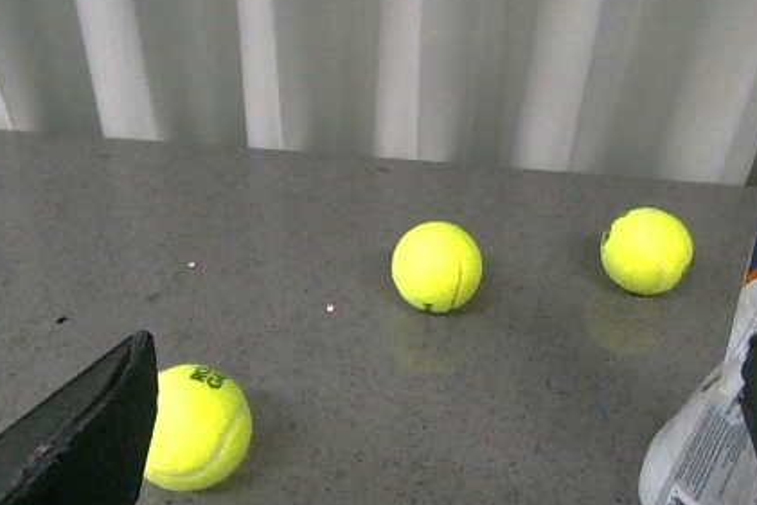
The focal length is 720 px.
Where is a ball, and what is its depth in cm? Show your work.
Location: (202, 435)
Edge pixels: (192, 489), (210, 368)
Span in the image = sqrt((210 - 192)**2 + (489 - 368)**2) = 122 px
Physical span ~ 6.2 cm
Depth = focal length * physical span / span in the image = 720 * 6.2 / 122 = 36.6 cm
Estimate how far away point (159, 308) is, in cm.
52.7
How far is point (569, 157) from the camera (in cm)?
73.0
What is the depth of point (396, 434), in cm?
43.9
